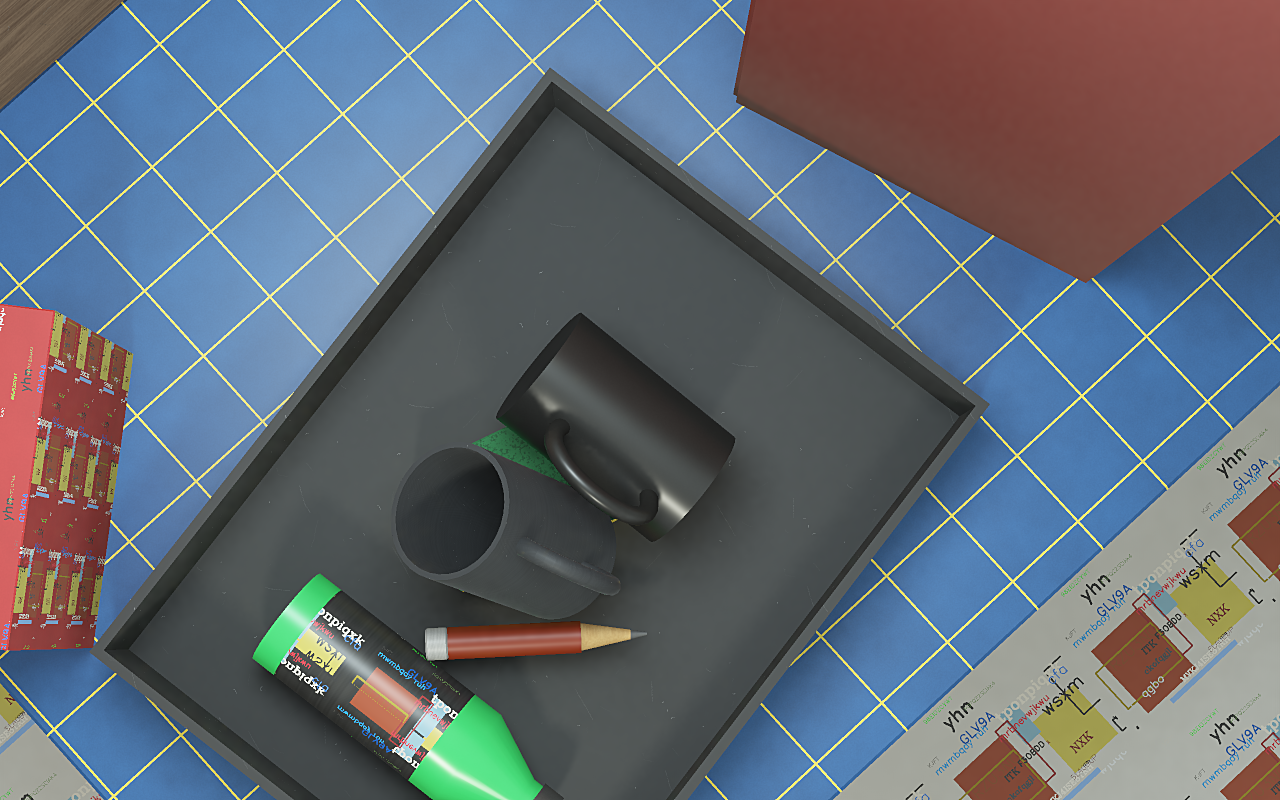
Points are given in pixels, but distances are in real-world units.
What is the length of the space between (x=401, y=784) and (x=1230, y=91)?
67.2 cm

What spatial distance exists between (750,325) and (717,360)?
2.7 centimetres

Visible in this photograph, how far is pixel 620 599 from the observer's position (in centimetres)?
152.5

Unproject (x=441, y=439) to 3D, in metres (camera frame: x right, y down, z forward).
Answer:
(-0.112, 0.022, 1.532)

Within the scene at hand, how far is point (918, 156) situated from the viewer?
144.8 cm

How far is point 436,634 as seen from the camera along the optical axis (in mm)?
1479

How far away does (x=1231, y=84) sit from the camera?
3.448ft

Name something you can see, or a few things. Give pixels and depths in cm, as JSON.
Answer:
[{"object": "marker", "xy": [520, 639], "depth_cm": 147.9}]

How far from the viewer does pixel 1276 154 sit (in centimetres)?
155.1

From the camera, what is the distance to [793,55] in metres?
1.371

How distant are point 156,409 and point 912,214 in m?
0.442

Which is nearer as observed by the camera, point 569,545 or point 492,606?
point 569,545

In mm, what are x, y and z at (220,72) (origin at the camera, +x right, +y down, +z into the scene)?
(-240, -187, 1552)

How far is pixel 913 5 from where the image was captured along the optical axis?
1.171m

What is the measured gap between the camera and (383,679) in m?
1.463

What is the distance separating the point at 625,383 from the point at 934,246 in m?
0.223

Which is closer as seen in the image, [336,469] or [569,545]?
[569,545]

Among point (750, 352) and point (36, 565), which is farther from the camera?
point (750, 352)
